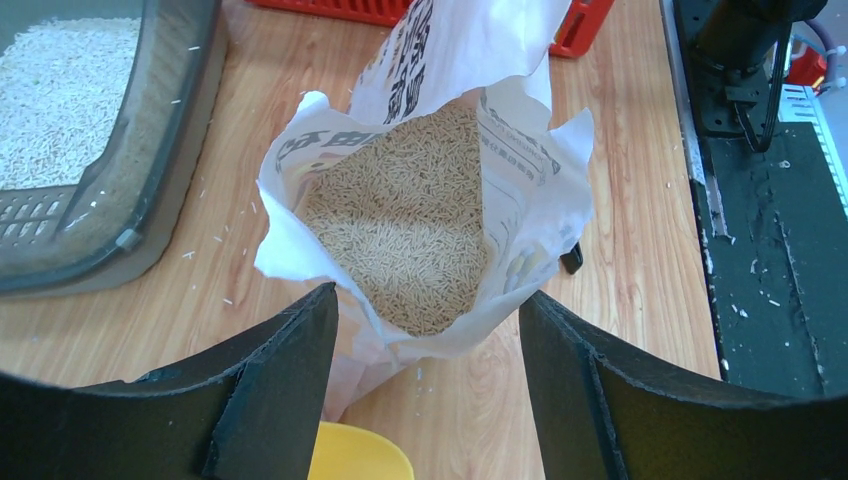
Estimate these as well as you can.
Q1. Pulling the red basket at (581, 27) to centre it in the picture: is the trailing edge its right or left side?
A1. Right.

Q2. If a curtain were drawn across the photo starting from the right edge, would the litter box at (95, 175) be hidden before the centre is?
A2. No.

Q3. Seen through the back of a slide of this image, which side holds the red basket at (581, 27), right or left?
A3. Left.

